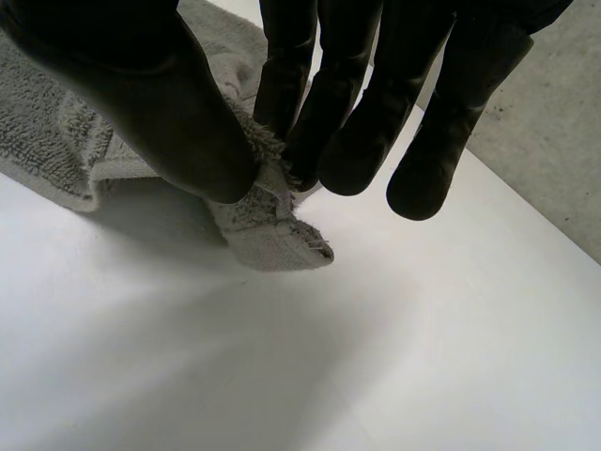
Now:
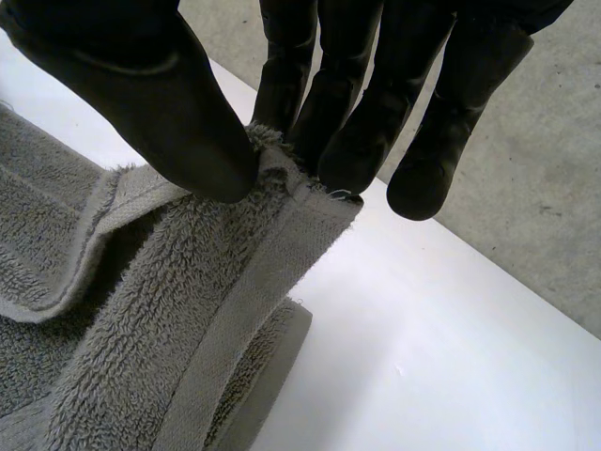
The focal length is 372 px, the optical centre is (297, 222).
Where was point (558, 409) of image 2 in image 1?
out of view
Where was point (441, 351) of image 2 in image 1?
[507, 283]
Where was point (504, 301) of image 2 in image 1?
[572, 265]
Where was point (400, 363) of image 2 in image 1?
[468, 281]
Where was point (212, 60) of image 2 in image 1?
hidden
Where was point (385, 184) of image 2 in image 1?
hidden
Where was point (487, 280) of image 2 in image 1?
[556, 245]
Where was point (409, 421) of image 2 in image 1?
[475, 323]
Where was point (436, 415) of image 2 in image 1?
[499, 326]
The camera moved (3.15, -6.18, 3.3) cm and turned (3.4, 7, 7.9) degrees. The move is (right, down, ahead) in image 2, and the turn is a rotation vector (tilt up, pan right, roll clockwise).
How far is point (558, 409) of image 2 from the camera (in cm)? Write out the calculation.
In image 1: out of view, so can't triangulate
Depth by eye ≈ 32.9 cm
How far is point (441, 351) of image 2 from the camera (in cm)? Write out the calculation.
In image 1: (507, 283)
Lens distortion: small
Corrected for the turn = (507, 283) rotated by (-3.4, -7, -7.9) degrees = (460, 276)
Disparity in y = 276 - 351 = -75 px
Pixels from centre = 276 - 222 = 54 px
Depth = (focal length · move down - pixels from centre · move ahead) / disparity = (372 · (-6.18) - 54 · 3.3) / (-75) = (-2298.96 - 178.2) / (-75) = -2477.16 / (-75) = 33.0 cm
